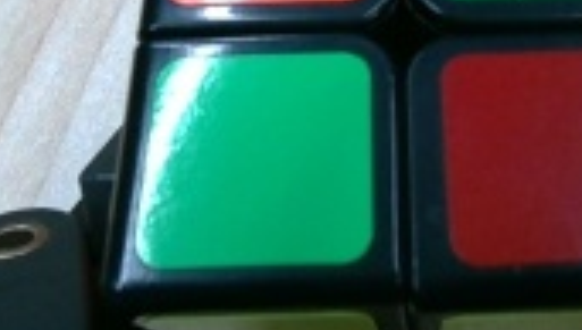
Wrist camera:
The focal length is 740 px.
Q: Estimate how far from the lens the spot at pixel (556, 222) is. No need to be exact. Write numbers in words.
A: Five centimetres
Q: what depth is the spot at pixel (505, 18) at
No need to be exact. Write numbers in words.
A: Five centimetres
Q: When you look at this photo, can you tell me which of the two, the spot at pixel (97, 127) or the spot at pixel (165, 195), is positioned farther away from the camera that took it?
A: The spot at pixel (97, 127)
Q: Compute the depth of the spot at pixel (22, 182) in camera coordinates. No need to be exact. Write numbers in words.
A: Twelve centimetres
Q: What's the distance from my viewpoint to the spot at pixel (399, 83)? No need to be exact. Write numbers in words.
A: Six centimetres
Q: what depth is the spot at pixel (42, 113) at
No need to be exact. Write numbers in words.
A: Twelve centimetres
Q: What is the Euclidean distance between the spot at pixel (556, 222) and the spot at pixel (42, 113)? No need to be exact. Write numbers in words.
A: Nine centimetres
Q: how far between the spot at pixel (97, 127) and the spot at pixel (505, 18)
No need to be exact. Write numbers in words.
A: Eight centimetres
